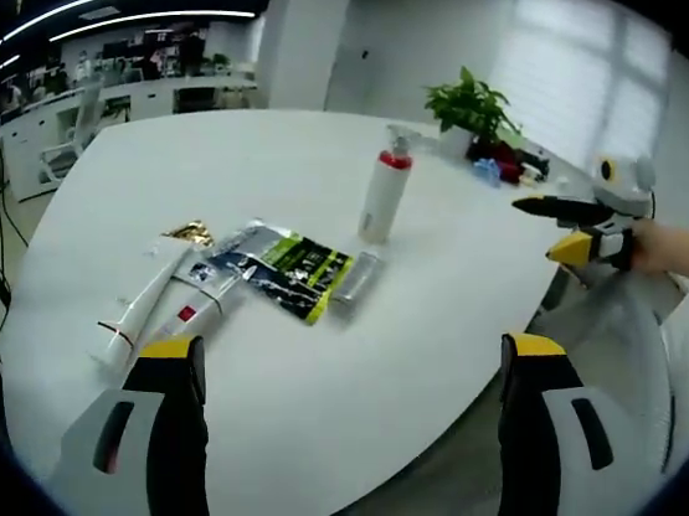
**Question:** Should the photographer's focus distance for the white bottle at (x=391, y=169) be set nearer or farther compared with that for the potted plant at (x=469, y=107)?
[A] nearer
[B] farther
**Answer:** [A]

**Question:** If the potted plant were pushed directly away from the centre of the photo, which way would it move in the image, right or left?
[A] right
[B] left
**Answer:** [A]

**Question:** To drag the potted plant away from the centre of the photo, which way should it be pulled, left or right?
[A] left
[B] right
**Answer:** [B]

